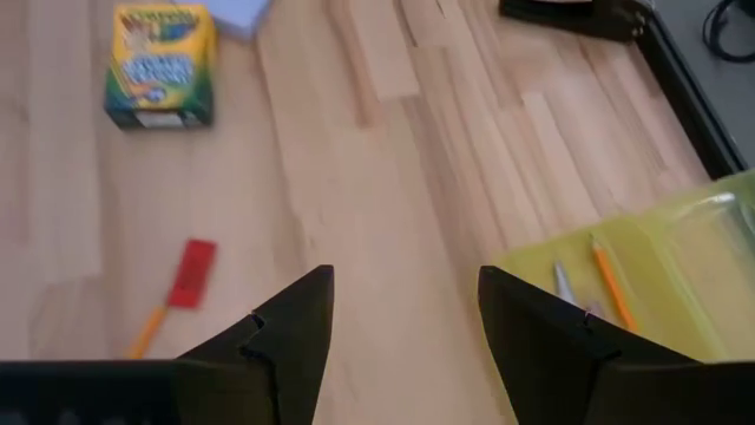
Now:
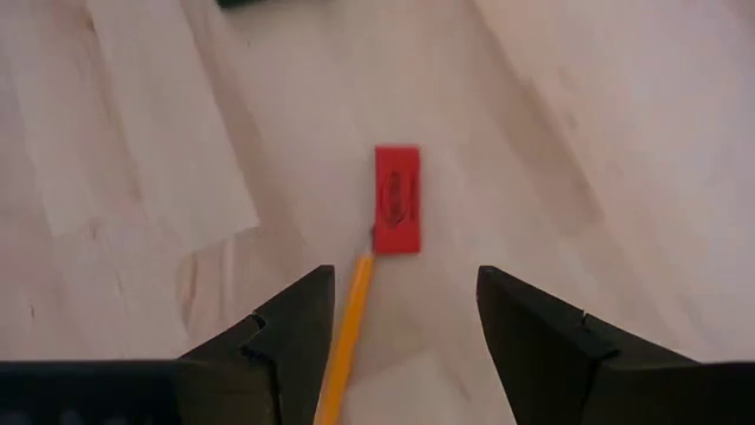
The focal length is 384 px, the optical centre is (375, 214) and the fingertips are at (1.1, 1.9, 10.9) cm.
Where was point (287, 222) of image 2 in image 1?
[119, 276]
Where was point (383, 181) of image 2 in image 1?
[187, 261]
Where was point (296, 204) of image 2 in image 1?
[129, 266]
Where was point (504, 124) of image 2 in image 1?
[272, 238]
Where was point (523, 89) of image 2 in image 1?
[293, 218]
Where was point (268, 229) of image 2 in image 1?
[105, 278]
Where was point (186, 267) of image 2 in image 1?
[43, 293]
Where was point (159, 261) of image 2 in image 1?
[26, 286]
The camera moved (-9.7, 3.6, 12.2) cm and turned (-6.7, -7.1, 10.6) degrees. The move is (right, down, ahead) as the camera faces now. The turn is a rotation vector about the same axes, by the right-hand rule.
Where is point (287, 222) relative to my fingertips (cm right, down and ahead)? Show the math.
In image 1: (119, 276)
Lens distortion: small
Corrected for the turn = (119, 276) rotated by (6.7, 7.1, -10.6) degrees = (196, 266)
Shift in x = 196 - 287 = -91 px
Pixels from centre = 196 - 375 = -179 px
Depth = (focal length × move right - pixels from centre × move ahead) / shift = (384 × (-9.7) - (-179) × 12.2) / (-91) = (-3724.8 - (-2183.8)) / (-91) = -1541 / (-91) = 16.9 cm
Right of the camera = (x - centre x) × depth / focal length = (287 - 375) × 16.9 / 384 = -3.9 cm
Down from the camera = (y - centre y) × depth / focal length = (222 - 214) × 16.9 / 384 = 0.4 cm
Offset = (right, down, depth) - fingertips = (-3.9, 0.4, 16.9) - (1.1, 1.9, 10.9) = (-5.0, -1.5, 6.0) cm
Is that point where the fingertips would close? no
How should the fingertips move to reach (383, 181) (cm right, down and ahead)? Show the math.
In image 1: (187, 261)
Lens distortion: small
Corrected for the turn = (187, 261) rotated by (6.7, 7.1, -10.6) degrees = (251, 242)
Shift in x = 251 - 383 = -132 px
Pixels from centre = 251 - 375 = -124 px
Depth = (focal length × move right - pixels from centre × move ahead) / shift = (384 × (-9.7) - (-124) × 12.2) / (-132) = (-3724.8 - (-1512.8)) / (-132) = -2212 / (-132) = 16.8 cm
Right of the camera = (x - centre x) × depth / focal length = (383 - 375) × 16.8 / 384 = 0.4 cm
Down from the camera = (y - centre y) × depth / focal length = (181 - 214) × 16.8 / 384 = -1.4 cm
Offset = (right, down, depth) - fingertips = (0.4, -1.4, 16.8) - (1.1, 1.9, 10.9) = (-0.7, -3.3, 5.9) cm
Is that point where the fingertips would close? no
